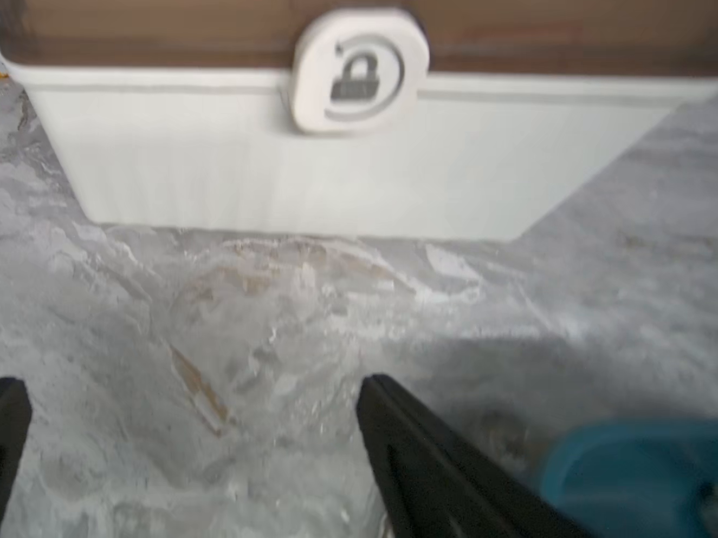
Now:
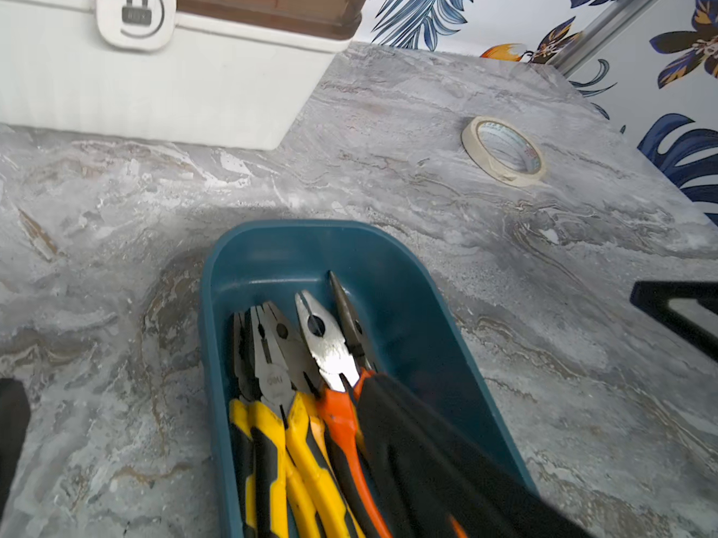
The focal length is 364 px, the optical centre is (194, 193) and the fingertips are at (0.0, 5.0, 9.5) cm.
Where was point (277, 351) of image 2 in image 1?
out of view
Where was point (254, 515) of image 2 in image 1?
out of view
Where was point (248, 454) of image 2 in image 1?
out of view
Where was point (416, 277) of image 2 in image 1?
out of view
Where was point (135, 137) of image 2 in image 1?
[306, 233]
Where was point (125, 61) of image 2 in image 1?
[318, 147]
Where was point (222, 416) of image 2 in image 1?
out of view
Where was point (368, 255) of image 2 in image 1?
out of view
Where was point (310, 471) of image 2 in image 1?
out of view
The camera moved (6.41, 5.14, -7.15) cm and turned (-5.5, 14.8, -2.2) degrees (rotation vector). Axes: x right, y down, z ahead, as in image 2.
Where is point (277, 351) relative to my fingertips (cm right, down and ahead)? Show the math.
Same point in image 1: out of view, so can't triangulate
Depth ≈ 22.9 cm
Right of the camera ≈ 5.3 cm
Down from the camera ≈ 9.3 cm
From the fingertips = (right, down, depth) − fingertips = (5.3, 9.3, 22.9) − (0.0, 5.0, 9.5) = (5.3, 4.3, 13.4) cm
Between the fingers? no
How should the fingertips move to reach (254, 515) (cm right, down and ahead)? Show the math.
Same point in image 1: out of view, so can't triangulate
Depth ≈ 18.9 cm
Right of the camera ≈ 3.2 cm
Down from the camera ≈ 15.7 cm
From the fingertips = (right, down, depth) − fingertips = (3.2, 15.7, 18.9) − (0.0, 5.0, 9.5) = (3.2, 10.7, 9.4) cm
Between the fingers? no
